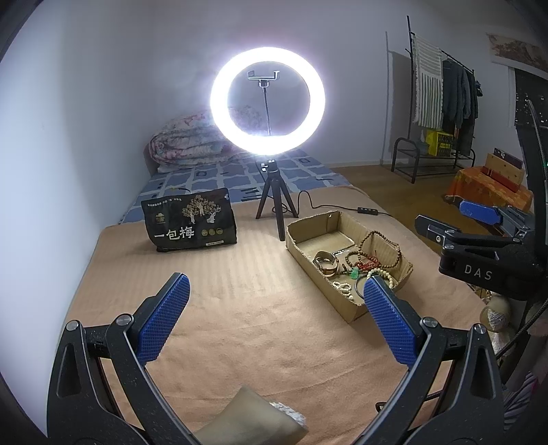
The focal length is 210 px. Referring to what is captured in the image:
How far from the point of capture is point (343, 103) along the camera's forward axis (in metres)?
1.685

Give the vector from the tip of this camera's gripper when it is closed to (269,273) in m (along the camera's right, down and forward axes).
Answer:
(-0.011, 0.090, 0.313)

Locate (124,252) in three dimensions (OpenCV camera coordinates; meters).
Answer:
(-0.443, 0.108, 0.500)

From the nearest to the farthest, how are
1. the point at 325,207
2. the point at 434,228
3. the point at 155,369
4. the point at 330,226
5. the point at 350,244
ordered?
1. the point at 434,228
2. the point at 155,369
3. the point at 350,244
4. the point at 330,226
5. the point at 325,207

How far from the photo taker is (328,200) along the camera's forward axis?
0.726 m

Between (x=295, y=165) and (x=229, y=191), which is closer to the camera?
(x=229, y=191)

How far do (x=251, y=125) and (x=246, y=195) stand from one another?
54.4 cm

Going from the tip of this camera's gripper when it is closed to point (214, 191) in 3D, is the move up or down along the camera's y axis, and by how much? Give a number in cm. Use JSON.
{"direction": "up", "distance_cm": 9.2}

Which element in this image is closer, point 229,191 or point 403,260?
point 403,260

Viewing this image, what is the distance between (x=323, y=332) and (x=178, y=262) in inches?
14.51

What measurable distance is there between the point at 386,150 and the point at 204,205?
87.35 inches

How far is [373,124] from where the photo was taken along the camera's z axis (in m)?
1.858

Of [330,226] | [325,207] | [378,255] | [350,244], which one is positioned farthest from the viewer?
[325,207]

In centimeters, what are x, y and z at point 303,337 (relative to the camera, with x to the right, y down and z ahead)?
(4.8, 20.4, 30.9)

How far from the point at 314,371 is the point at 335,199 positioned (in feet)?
1.910

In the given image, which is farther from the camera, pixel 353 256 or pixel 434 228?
pixel 353 256

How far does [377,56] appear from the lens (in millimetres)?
1467

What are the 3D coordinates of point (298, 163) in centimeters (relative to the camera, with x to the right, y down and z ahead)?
(13.4, -29.2, 114.9)

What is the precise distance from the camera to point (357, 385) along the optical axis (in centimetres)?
22.0

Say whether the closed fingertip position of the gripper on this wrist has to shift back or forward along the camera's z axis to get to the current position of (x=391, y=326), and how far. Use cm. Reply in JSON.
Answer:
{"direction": "back", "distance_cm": 5.8}

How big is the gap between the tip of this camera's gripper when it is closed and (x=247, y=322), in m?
0.263

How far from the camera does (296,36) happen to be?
1257 millimetres

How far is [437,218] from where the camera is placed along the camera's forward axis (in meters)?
1.165

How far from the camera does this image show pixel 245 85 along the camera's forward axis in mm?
1384

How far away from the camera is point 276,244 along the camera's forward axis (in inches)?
20.88

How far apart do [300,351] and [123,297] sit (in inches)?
15.59

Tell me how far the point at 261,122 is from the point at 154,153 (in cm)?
66.2
